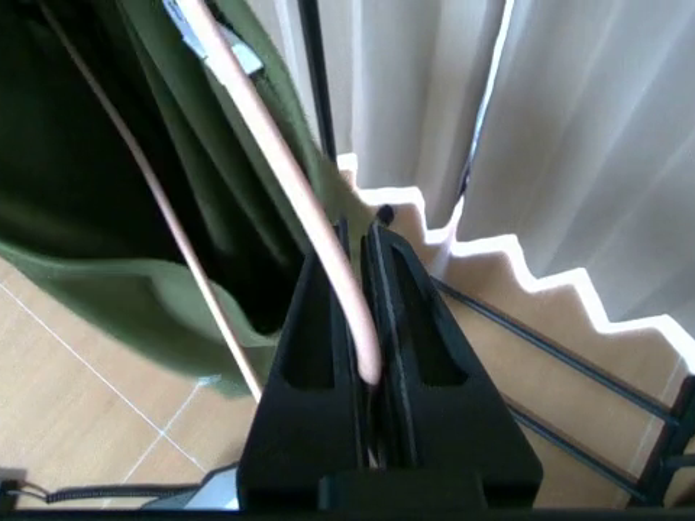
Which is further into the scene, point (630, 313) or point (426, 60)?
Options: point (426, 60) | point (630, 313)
point (630, 313)
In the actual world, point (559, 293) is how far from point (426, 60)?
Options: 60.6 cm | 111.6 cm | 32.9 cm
60.6 cm
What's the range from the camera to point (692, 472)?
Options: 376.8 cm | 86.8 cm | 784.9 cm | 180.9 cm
86.8 cm
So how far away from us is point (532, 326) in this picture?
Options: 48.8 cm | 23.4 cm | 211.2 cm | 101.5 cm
101.5 cm
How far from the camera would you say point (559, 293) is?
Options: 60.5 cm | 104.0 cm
104.0 cm
